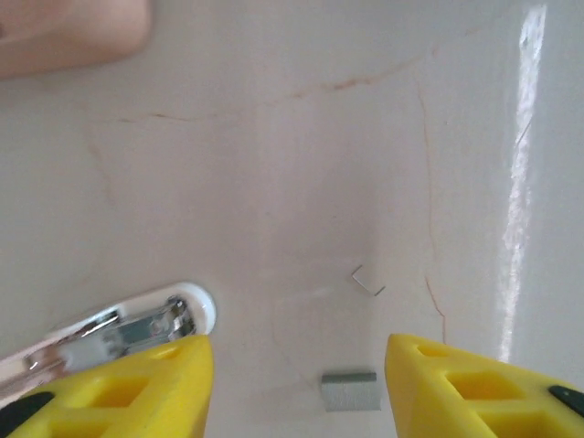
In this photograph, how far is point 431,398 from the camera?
6.4 centimetres

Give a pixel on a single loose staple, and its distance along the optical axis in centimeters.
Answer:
(367, 281), 14.1 centimeters

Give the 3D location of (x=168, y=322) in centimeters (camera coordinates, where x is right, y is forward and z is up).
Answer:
(-4.8, 14.0, -4.0)

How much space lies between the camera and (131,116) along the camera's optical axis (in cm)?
14.9

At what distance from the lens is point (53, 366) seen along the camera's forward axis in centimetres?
13.7

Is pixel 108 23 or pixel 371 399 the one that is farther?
pixel 371 399

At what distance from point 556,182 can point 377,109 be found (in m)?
0.07

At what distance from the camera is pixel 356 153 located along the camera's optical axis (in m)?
0.14

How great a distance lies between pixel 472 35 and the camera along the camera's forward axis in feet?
0.40

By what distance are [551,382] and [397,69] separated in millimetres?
106

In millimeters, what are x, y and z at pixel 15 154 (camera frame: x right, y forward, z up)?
(-125, 162, 29)

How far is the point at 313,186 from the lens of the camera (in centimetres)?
14.0

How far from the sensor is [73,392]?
0.06m

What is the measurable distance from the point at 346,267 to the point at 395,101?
65mm

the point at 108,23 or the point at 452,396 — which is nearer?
the point at 452,396

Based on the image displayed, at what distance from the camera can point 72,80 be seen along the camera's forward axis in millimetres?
152

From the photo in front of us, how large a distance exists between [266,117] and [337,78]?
0.03m

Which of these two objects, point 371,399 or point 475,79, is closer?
point 475,79
